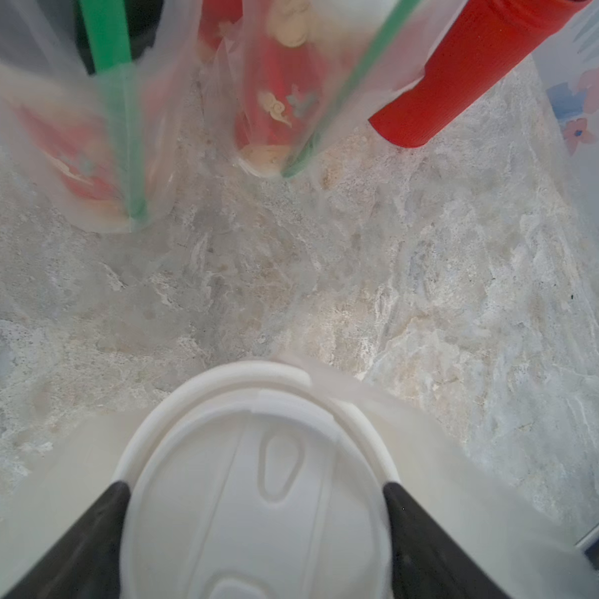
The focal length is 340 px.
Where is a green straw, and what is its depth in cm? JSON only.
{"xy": [386, 40], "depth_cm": 13.9}
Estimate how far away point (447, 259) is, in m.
0.360
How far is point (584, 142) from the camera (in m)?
0.480
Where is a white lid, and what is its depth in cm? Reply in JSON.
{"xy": [256, 516], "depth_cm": 8.3}
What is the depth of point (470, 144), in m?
0.397
